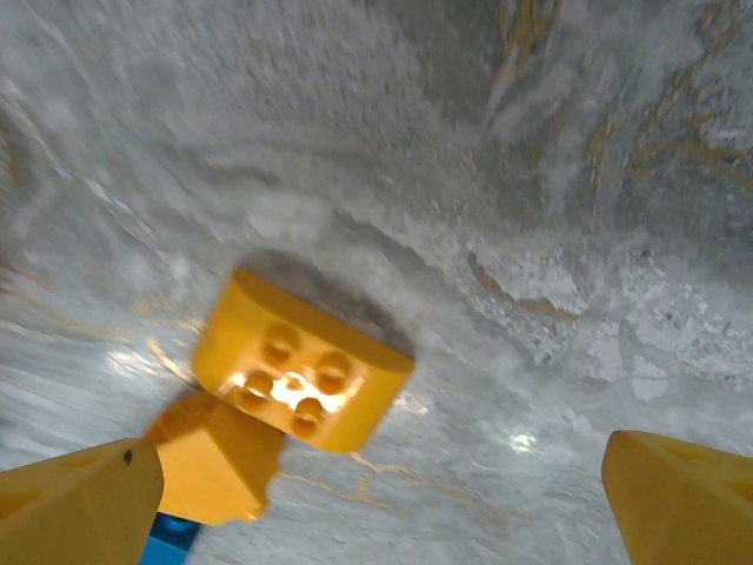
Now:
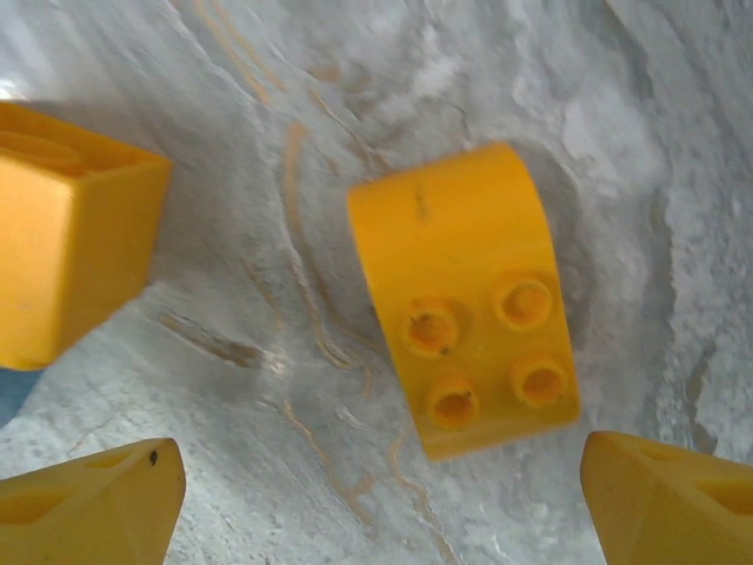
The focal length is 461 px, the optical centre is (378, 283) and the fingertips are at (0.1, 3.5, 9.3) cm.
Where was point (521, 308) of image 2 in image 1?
[280, 349]
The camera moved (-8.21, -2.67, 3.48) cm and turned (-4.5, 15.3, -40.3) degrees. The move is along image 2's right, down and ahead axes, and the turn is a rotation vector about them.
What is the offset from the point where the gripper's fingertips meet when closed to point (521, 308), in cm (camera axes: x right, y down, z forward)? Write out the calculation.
Match in image 1: (280, 349)
Lens distortion: small
Corrected for the turn = (280, 349) rotated by (4.5, -15.3, 40.3) degrees = (141, 188)
Disparity in x = 141 - 521 = -380 px
Pixels from centre = 141 - 378 = -237 px
Depth = (focal length * move right - pixels from centre * move ahead) / disparity = (461 * (-8.21) - (-237) * 3.48) / (-380) = (-3784.81 - (-824.76)) / (-380) = -2960.05 / (-380) = 7.8 cm
Right of the camera = (x - centre x) * depth / focal length = (521 - 378) * 7.8 / 461 = 2.4 cm
Down from the camera = (y - centre y) * depth / focal length = (308 - 283) * 7.8 / 461 = 0.4 cm
Offset = (right, down, depth) - fingertips = (2.4, 0.4, 7.8) - (0.1, 3.5, 9.3) = (2.3, -3.1, -1.5) cm
Is that point where the fingertips would close? no
